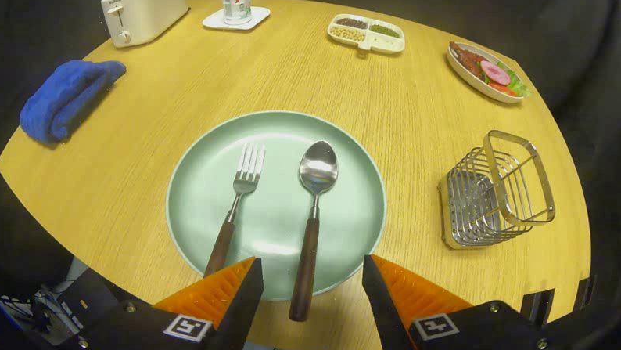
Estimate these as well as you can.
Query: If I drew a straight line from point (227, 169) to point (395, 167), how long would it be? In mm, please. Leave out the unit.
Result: 185
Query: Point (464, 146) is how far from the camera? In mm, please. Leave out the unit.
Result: 305
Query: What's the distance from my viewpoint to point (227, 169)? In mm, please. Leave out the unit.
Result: 258
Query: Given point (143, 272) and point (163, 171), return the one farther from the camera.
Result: point (163, 171)
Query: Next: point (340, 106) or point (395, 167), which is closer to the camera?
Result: point (395, 167)
